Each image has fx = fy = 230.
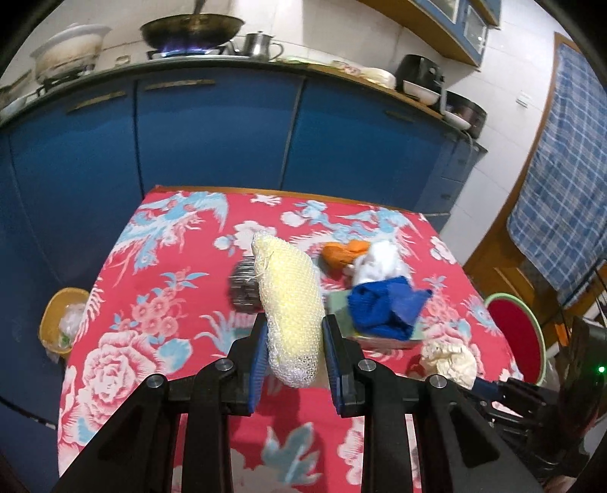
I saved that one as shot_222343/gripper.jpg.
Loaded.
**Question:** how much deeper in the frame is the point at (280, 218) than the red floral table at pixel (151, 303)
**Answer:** By about 146 mm.

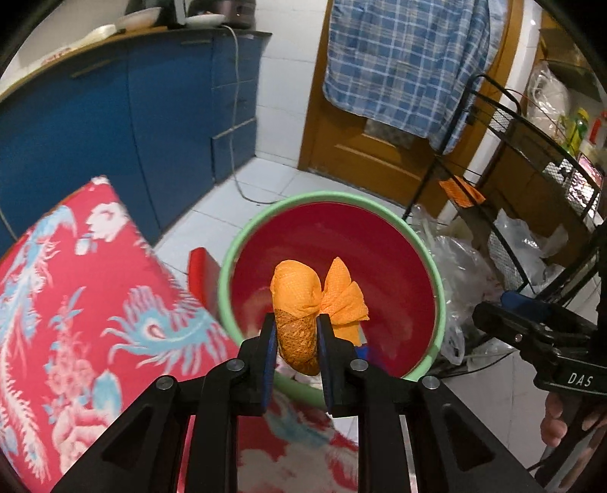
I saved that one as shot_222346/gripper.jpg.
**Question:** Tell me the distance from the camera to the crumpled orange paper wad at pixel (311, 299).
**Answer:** Maybe 118 mm.

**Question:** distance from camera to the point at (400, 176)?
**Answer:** That's 1108 mm.

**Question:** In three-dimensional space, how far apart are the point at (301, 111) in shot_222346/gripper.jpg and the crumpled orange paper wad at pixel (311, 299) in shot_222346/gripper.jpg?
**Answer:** approx 1214 mm

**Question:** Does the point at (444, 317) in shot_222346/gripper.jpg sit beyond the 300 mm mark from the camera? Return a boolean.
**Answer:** false

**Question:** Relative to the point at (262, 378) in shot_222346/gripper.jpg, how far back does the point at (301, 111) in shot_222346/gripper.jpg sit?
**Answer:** The point at (301, 111) in shot_222346/gripper.jpg sits 968 mm further back.

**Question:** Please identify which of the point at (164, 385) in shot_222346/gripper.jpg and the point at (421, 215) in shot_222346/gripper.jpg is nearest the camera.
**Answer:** The point at (164, 385) in shot_222346/gripper.jpg, I think.

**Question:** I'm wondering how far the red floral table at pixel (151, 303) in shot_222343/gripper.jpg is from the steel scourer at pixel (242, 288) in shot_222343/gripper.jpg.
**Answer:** I get 105 mm.

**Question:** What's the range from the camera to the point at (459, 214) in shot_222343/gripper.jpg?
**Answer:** Depth: 1246 mm.

